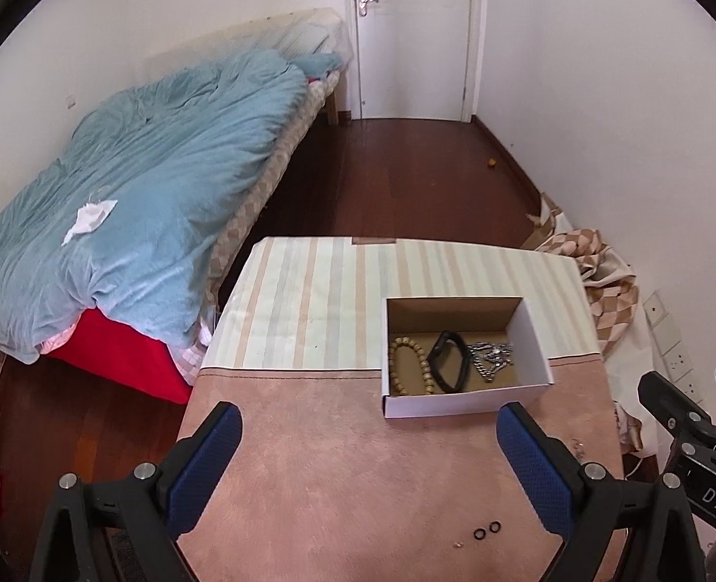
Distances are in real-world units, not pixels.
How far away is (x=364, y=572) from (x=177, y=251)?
1.547ft

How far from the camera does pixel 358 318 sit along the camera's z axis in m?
0.426

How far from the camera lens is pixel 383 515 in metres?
0.260

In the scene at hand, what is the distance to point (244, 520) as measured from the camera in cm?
25.5

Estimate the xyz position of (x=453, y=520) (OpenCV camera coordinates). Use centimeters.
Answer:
(9.7, 23.3, 24.9)

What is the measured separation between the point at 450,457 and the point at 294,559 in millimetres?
201

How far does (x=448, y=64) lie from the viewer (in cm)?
179.1

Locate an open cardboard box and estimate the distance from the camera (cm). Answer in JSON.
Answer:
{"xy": [468, 405], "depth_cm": 30.3}

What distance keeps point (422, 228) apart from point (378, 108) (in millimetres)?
1440

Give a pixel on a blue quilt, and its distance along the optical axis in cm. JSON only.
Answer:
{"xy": [122, 209], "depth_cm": 39.0}

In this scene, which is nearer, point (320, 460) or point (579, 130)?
point (320, 460)

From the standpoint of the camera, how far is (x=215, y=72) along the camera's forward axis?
4.474ft

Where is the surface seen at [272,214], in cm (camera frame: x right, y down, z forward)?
(-38.5, -35.0, 136.5)

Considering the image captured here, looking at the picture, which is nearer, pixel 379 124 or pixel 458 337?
pixel 458 337

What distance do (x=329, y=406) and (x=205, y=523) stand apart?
0.684 feet

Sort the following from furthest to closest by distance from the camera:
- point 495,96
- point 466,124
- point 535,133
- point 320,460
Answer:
point 466,124
point 495,96
point 535,133
point 320,460

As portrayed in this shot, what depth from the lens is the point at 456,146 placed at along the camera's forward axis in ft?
5.925

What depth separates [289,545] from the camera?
23.9 cm

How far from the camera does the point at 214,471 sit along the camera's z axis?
0.080 meters
